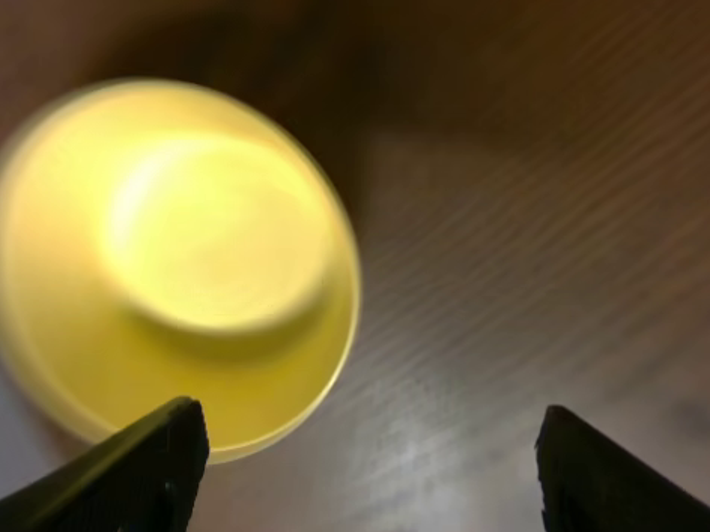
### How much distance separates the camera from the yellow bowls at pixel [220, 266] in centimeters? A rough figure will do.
19

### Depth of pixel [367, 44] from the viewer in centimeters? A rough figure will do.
17

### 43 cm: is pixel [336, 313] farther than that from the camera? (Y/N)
N

